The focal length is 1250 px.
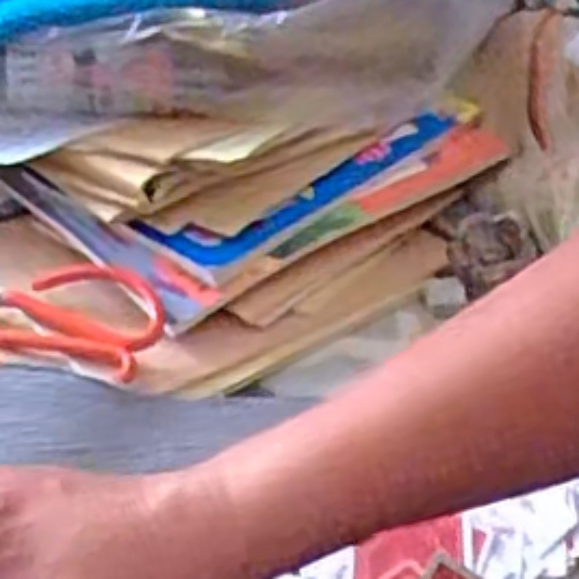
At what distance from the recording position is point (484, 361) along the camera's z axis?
0.389 metres

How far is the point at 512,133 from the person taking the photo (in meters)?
0.784

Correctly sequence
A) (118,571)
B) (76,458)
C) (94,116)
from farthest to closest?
(94,116) > (76,458) > (118,571)

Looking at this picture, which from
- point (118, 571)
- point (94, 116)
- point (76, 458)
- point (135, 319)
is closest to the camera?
point (118, 571)

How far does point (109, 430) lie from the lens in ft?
1.948

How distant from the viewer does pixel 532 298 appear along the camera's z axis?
39.5 centimetres

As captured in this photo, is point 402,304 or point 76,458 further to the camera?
point 402,304

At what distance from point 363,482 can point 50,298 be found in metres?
0.323

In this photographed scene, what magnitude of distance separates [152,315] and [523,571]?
0.759ft

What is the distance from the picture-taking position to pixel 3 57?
0.701 m

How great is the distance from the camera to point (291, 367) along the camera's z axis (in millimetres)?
660

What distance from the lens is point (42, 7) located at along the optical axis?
700mm

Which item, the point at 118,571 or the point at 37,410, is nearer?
the point at 118,571

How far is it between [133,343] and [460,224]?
0.223m

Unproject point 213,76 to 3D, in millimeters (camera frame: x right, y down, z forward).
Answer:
(-43, -121, 710)

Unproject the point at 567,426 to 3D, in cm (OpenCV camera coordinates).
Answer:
(8.7, 4.3, 39.1)

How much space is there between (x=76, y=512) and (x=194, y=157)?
1.114 feet

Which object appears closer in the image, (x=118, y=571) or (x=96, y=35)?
(x=118, y=571)

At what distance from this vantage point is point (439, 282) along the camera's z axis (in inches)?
28.50

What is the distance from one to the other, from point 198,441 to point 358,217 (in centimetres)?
18.4

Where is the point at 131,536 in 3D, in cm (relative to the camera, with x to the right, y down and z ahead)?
(-4.6, 7.2, 36.3)

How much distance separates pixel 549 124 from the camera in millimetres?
756

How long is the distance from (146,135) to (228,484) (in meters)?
0.383
